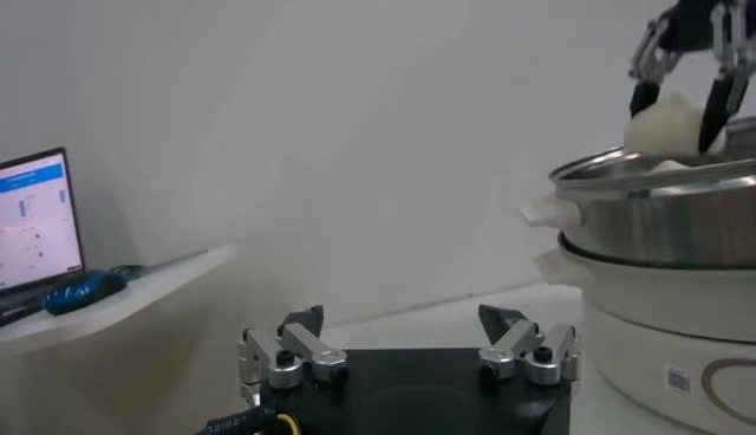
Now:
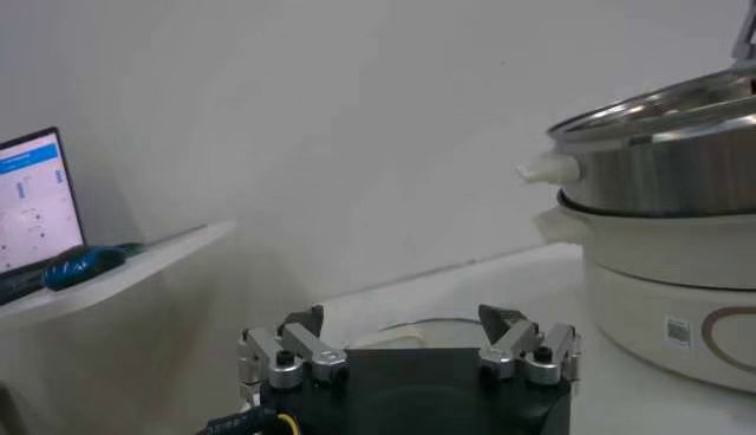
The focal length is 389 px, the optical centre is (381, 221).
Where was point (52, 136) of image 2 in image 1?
[59, 156]
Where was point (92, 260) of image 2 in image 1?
[95, 285]
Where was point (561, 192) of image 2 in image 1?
[561, 233]
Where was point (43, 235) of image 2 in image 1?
[41, 255]
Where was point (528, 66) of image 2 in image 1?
[529, 107]
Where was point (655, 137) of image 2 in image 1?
[653, 191]
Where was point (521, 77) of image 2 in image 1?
[522, 117]
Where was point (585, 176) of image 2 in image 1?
[586, 223]
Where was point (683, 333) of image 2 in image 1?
[683, 382]
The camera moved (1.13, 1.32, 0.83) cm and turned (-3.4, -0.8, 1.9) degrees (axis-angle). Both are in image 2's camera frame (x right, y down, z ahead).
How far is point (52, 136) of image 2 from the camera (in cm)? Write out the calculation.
Same point in image 1: (59, 156)
Lens distortion: small
Without the rotation = (59, 156) rotated by (3.4, 0.8, -1.9) degrees = (62, 144)
Shift in x = 62 - 52 = 10 px
Pixels from centre = 62 - 381 = -319 px
Depth = (focal length * move right - pixels from centre * move ahead) / shift = (389 * 1.13 - (-319) * 0.83) / 10 = (439.57 - (-264.77)) / 10 = 704.34 / 10 = 70.4 cm
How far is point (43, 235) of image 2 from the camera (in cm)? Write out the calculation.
Same point in image 1: (41, 255)
Lens distortion: small
Without the rotation = (41, 255) rotated by (3.4, 0.8, -1.9) degrees = (53, 243)
Shift in x = 53 - 43 = 10 px
Pixels from centre = 53 - 381 = -328 px
Depth = (focal length * move right - pixels from centre * move ahead) / shift = (389 * 1.13 - (-328) * 0.83) / 10 = (439.57 - (-272.24)) / 10 = 711.81 / 10 = 71.2 cm
